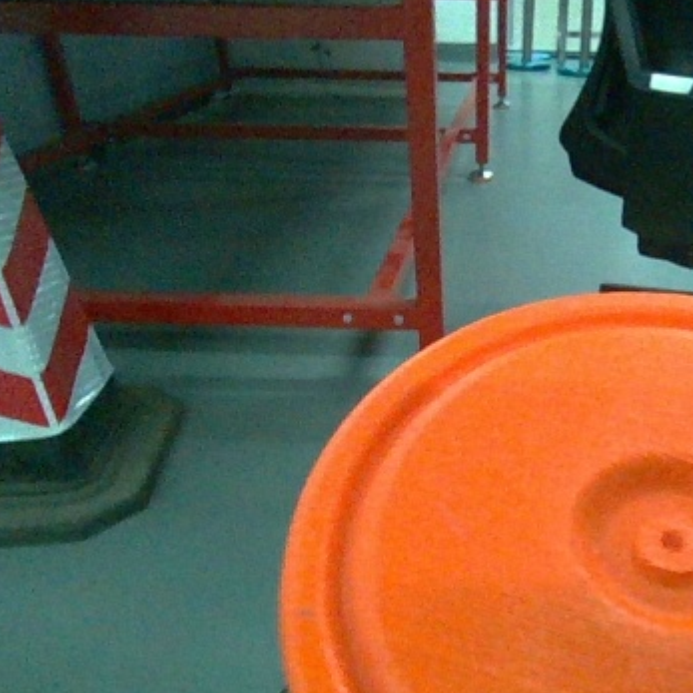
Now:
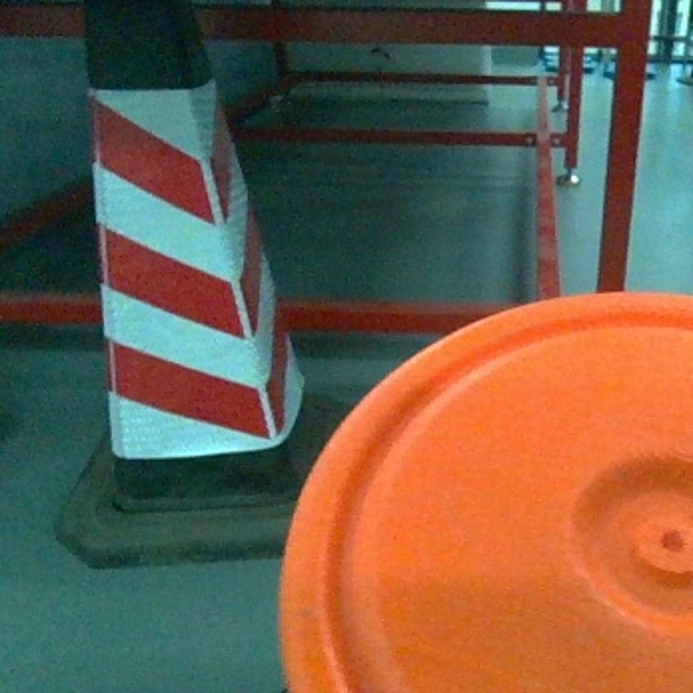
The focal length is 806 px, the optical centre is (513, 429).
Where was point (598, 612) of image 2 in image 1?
moved
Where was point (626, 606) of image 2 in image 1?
moved
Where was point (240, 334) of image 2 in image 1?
[7, 324]
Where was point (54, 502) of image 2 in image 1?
out of view
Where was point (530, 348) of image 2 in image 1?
moved
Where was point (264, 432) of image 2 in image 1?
[43, 421]
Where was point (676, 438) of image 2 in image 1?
moved
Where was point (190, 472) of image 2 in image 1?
out of view
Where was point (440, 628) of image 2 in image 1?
moved
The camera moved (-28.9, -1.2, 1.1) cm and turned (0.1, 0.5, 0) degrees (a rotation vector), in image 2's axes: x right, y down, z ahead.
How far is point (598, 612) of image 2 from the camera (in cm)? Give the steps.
Same point in image 1: it moved, so can't triangulate
Estimated depth ≈ 6.6 cm
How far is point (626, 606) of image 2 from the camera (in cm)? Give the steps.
Same point in image 1: it moved, so can't triangulate
Estimated depth ≈ 6.5 cm
